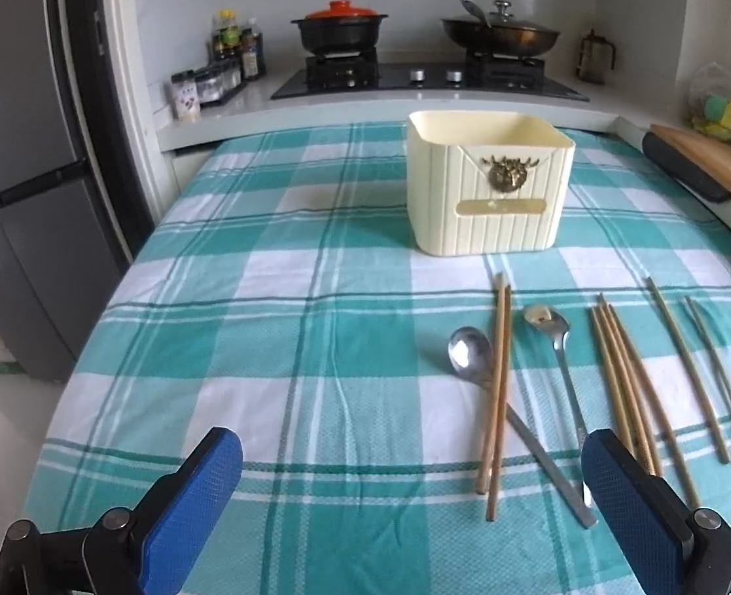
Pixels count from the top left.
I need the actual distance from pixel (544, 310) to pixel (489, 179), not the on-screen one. Approximately 13.3 centimetres
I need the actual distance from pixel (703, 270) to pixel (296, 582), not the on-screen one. Approximately 54.5 centimetres
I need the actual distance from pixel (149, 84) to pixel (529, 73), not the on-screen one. Approximately 91.6 centimetres
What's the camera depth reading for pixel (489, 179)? Approximately 36.0 centimetres
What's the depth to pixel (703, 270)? Approximately 37.8 centimetres
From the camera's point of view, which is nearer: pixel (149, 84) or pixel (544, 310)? Pixel (544, 310)
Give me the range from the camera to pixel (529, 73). Approximately 87.6 centimetres
